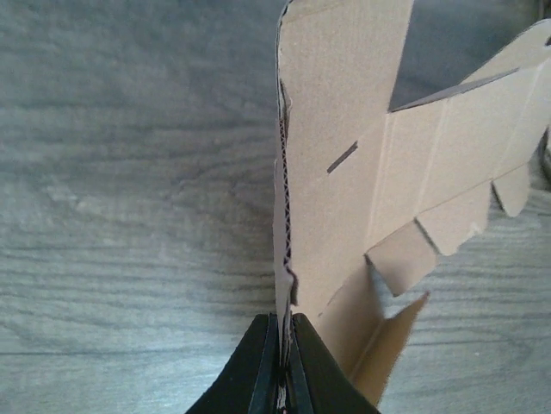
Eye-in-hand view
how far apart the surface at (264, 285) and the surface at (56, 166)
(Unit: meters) I'd say 0.150 m.
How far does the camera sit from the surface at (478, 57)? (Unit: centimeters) Roughly 31.6 cm.
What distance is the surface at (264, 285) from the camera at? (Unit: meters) The depth is 0.237 m.
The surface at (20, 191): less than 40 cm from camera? Yes
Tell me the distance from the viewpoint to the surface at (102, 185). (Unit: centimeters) Somewhere near 20.6 cm.
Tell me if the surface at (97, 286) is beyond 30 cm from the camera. No
